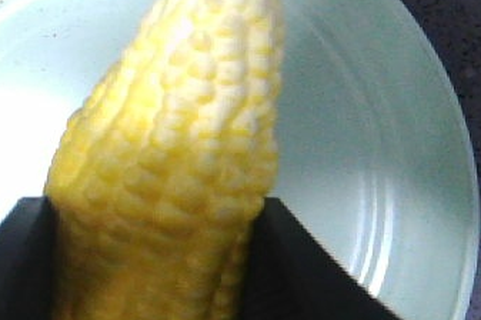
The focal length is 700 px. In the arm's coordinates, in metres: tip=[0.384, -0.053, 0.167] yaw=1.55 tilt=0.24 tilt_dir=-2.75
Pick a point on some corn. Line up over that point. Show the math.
Corn: pixel (163, 173)
Spot straight below the gripper: (152, 250)
Gap right in the picture: about 0.003 m
Gap up in the picture: about 0.017 m
Picture right, in the arm's axes = (cos(yaw), sin(yaw)) = (cos(1.55), sin(1.55)) = (0.021, 1.000)
Picture up, in the arm's axes = (-sin(yaw), cos(yaw)) = (-1.000, 0.021)
Move = gap right * picture right + gap up * picture up = 0.003 * (0.021, 1.000) + 0.017 * (-1.000, 0.021) = (-0.017, 0.003) m
Goal = tip + move = (0.384, -0.053) + (-0.017, 0.003) = (0.367, -0.050) m
Distance to move = sqrt((-0.017)^2 + 0.003^2) = 0.017 m
Lined up already (within 0.02 m)? 0.017 < 0.02, so yes
